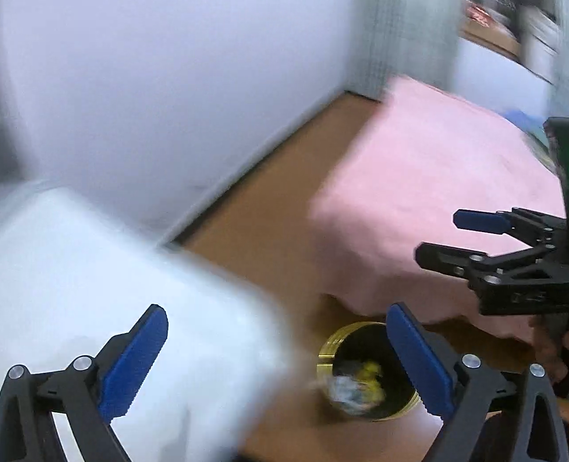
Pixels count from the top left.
Tell me if the white table at column 74, row 274 is beyond 30 cm from the camera.
Nope

Tell me if the point at column 204, row 87 is beyond 30 cm from the camera.
Yep

Tell me if the point at column 411, row 73 is beyond 100 cm from the camera.
Yep

Tell me if the point at column 386, row 9 is beyond 300 cm from the camera.
Nope

Tell me if the point at column 352, row 114 is beyond 90 cm from the camera.
Yep

Tell me if the point at column 293, row 54 is beyond 300 cm from the camera.
Nope

